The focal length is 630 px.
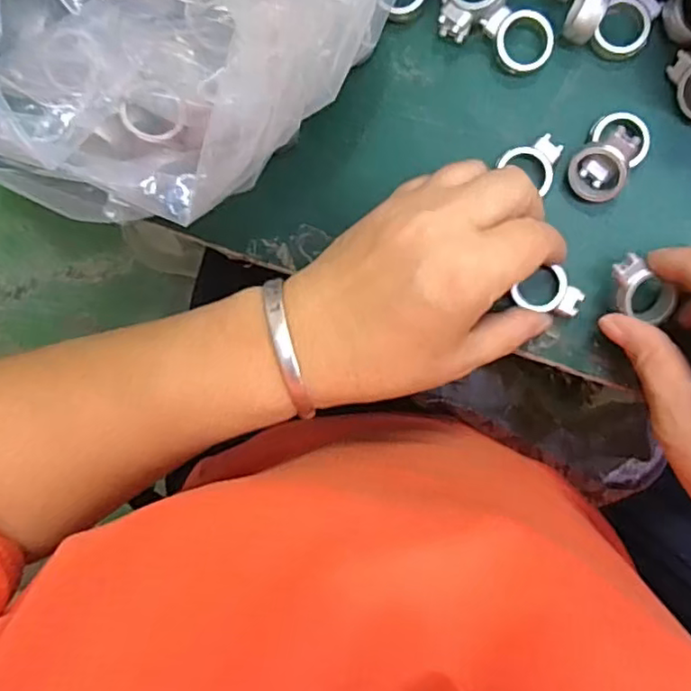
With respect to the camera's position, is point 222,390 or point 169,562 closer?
point 169,562

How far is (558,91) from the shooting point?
10.75 inches

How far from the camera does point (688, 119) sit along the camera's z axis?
26.3 centimetres

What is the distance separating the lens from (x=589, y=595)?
8.94 inches

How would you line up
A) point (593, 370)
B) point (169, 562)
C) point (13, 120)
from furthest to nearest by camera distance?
point (593, 370), point (13, 120), point (169, 562)

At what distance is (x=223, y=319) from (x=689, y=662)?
8.14 inches

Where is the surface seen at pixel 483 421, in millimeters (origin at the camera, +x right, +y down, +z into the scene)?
(91, 49, 404)

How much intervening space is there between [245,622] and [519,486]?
0.161 metres

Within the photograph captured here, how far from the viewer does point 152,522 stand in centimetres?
20.9

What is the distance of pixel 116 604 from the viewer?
7.03 inches

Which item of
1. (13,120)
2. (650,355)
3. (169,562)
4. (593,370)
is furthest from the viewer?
(593,370)

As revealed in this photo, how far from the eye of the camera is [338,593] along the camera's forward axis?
20.2 centimetres

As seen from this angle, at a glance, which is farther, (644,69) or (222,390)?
(644,69)

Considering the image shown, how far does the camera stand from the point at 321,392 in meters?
0.237

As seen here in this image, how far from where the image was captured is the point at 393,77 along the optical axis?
11.35 inches

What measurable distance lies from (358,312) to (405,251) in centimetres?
2.8

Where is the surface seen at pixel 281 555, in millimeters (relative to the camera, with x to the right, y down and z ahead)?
(-19, 65, 207)

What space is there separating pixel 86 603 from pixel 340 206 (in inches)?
7.60

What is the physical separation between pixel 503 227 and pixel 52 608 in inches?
7.13

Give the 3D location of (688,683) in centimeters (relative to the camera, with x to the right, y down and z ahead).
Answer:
(11.6, 11.3, 20.6)

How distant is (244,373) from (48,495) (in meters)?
0.084

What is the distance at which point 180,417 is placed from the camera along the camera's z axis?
0.798ft

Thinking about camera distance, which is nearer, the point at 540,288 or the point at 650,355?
the point at 650,355
